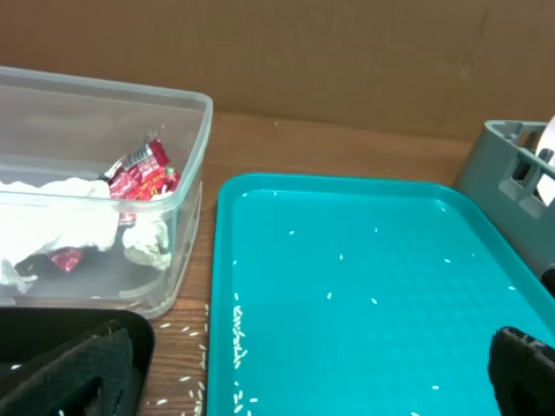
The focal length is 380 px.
**Question:** Distance from the end of the fingers to the tray seen at (374, 348), please. Report lengths in inches.
**Answer:** 8.0 inches.

